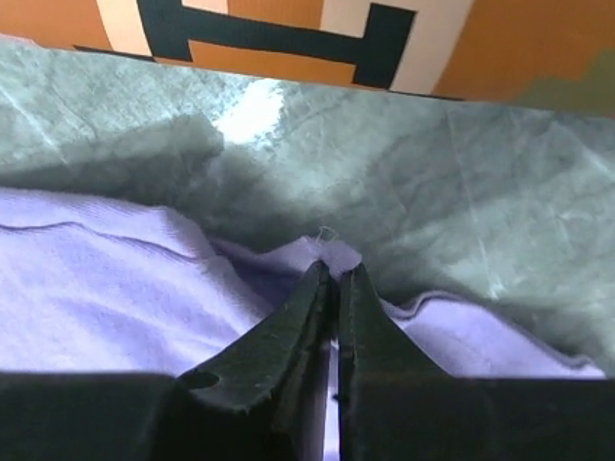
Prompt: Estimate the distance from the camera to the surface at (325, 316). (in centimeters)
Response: 11.1

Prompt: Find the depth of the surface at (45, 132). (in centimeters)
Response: 14.4

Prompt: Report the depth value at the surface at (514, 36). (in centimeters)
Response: 8.0

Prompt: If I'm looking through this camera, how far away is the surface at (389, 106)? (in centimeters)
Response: 12.8

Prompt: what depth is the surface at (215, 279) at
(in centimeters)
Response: 15.5

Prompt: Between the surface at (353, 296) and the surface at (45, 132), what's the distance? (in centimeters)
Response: 8.7

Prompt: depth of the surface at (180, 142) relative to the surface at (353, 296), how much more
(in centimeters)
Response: 2.5

